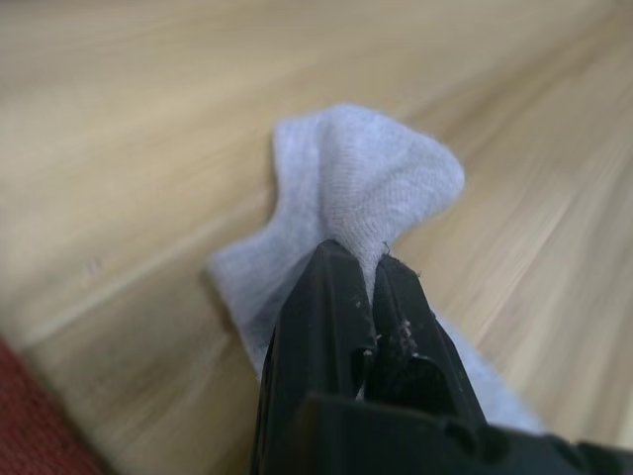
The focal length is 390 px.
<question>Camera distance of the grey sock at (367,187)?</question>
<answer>10.1 cm.</answer>
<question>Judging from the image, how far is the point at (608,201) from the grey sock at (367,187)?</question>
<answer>12.8 cm.</answer>
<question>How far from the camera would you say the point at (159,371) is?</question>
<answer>9.9 cm.</answer>
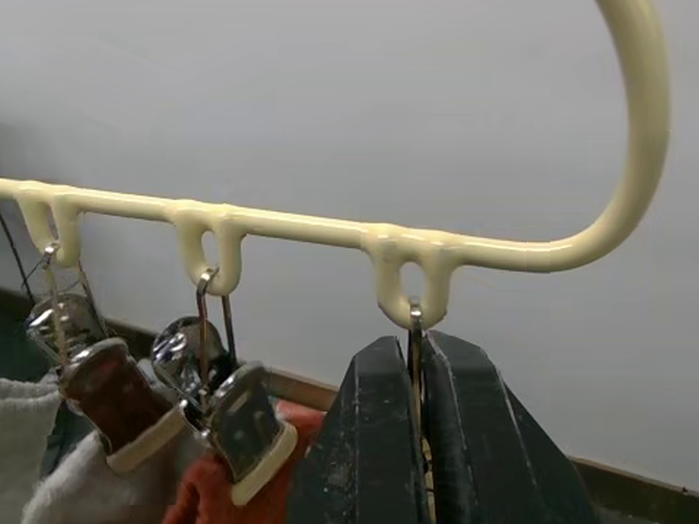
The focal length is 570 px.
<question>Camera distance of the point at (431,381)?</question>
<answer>8.7 cm.</answer>
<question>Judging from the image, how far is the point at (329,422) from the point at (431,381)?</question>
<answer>1.9 cm.</answer>
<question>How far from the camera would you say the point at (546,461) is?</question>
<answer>6.7 cm.</answer>
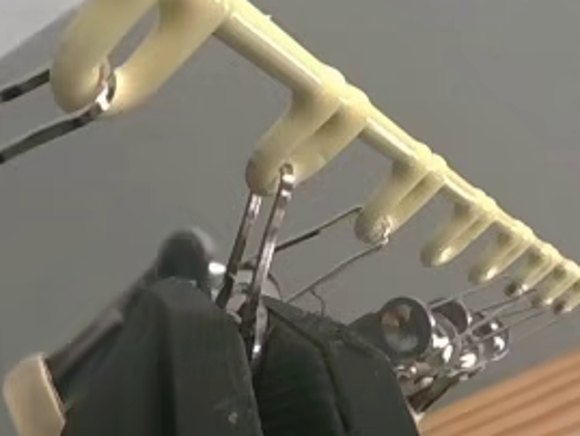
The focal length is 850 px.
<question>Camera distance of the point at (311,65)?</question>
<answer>12.9 cm.</answer>
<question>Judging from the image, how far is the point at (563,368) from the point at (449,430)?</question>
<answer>7.2 cm.</answer>
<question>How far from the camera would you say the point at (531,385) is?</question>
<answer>49.6 cm.</answer>
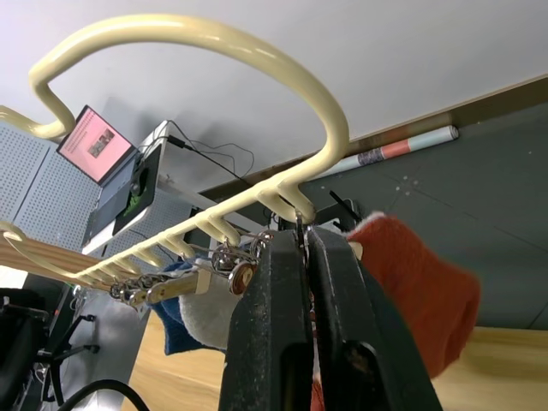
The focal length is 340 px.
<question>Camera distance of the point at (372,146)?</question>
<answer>122.8 cm.</answer>
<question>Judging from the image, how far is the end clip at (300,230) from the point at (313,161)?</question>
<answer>2.1 cm.</answer>
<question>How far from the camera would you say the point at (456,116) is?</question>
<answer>102.1 cm.</answer>
